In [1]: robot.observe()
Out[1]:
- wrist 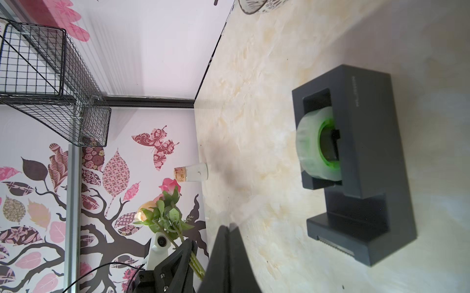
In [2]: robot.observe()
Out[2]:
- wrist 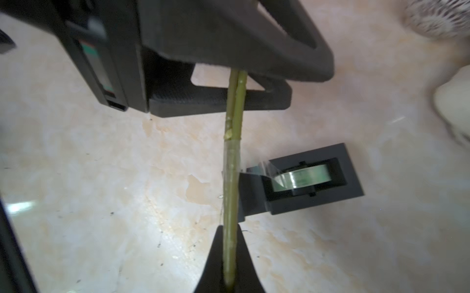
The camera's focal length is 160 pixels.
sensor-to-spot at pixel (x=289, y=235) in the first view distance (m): 0.230
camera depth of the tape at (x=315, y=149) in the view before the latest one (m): 0.107
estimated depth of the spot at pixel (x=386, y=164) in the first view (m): 0.106
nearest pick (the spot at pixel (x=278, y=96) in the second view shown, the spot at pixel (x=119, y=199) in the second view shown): spot at pixel (x=278, y=96) in the second view shown
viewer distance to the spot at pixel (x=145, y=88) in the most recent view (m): 0.062
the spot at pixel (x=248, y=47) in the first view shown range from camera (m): 0.306
